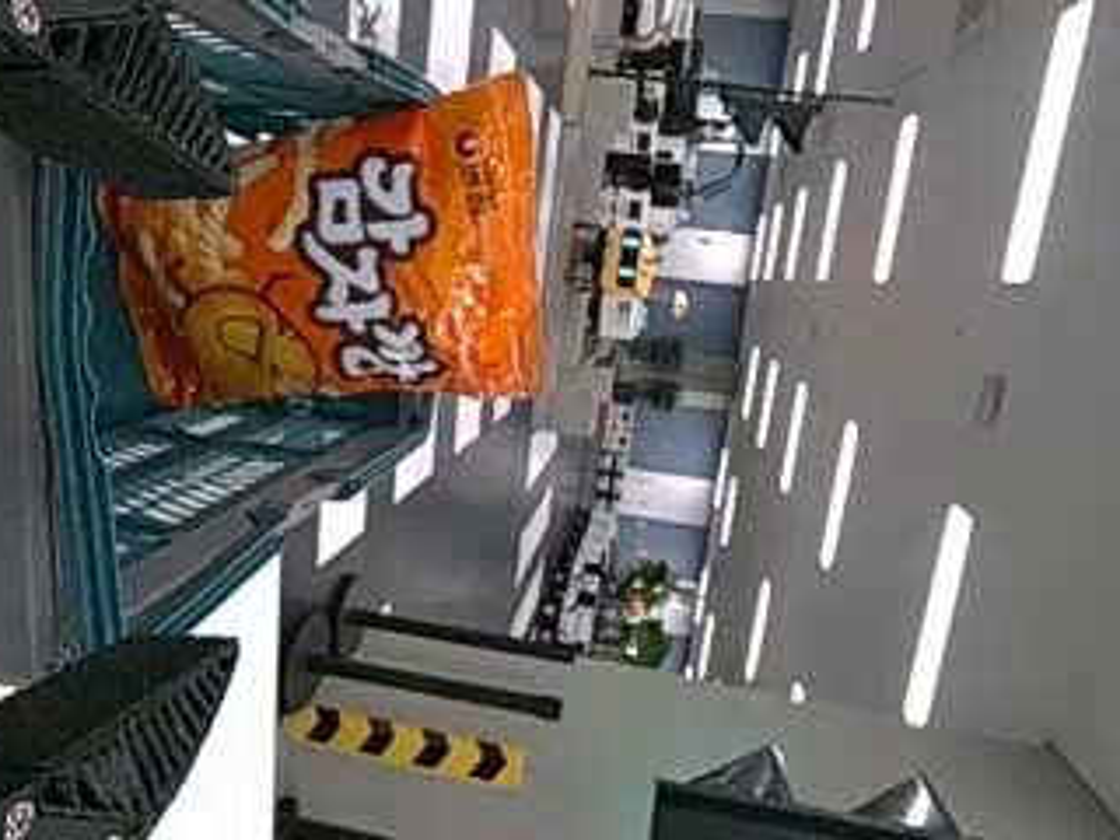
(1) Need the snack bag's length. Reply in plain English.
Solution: Looks like 22.6 centimeters.
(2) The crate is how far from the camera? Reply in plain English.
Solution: Its depth is about 19.2 centimeters.
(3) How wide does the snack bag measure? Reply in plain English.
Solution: 13.5 centimeters, roughly.
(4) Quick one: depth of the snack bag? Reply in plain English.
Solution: The snack bag sits about 38.3 centimeters away.
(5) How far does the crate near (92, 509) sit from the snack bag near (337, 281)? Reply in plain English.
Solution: I get 21.2 centimeters.
